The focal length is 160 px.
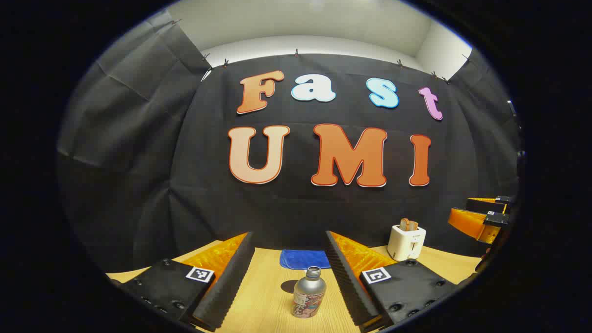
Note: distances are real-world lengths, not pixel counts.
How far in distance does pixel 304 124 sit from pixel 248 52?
42.45 inches

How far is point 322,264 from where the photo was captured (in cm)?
45.6

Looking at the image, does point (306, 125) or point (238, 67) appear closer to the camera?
point (306, 125)

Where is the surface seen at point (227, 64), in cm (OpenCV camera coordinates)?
(-55.1, -96.1, 93.5)

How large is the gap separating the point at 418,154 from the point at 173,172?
3.956 ft

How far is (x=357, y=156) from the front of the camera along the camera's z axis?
633 mm

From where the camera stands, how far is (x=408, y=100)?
0.663 metres

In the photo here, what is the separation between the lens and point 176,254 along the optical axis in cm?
49.1

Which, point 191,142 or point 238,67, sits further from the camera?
point 238,67

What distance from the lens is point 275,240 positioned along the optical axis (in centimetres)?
61.1

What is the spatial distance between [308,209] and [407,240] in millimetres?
436

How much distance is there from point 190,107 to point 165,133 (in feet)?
0.968

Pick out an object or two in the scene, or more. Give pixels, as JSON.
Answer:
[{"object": "bottle", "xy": [309, 292]}, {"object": "table", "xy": [265, 301]}]

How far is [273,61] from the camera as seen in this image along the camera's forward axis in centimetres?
87.7

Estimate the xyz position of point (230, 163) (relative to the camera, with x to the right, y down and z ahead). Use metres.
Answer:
(-0.297, -0.015, 0.672)

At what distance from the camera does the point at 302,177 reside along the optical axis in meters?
0.636

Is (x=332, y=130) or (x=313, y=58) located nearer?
(x=332, y=130)

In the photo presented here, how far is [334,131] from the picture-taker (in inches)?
25.86
